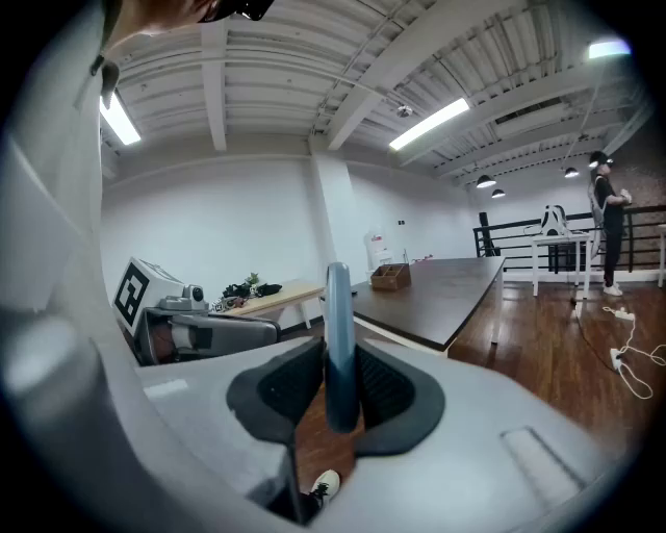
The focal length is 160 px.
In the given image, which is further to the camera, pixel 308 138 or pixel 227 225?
pixel 308 138

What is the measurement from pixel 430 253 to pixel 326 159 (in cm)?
322.5

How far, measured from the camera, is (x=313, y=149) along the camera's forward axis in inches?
82.15

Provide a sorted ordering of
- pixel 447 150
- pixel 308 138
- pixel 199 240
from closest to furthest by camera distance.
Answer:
pixel 199 240, pixel 308 138, pixel 447 150

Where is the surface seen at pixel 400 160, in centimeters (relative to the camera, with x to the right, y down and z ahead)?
(148.4, -236.4, 305.2)

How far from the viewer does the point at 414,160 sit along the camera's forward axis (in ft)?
11.440

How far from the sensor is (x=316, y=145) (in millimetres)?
2104

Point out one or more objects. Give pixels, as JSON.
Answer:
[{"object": "knife", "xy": [339, 345]}]

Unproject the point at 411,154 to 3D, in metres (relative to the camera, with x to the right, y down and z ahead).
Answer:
(1.638, -2.353, 2.765)

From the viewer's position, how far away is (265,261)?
6.687 feet

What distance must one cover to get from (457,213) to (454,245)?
124.8 centimetres

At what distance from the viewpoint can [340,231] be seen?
2275 millimetres

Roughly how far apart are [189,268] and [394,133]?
394.1 centimetres

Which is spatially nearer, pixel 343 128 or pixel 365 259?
pixel 343 128

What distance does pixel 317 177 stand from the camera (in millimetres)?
2189

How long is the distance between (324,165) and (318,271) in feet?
5.371

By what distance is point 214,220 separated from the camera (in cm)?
172.7

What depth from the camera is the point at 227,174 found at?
1762 millimetres
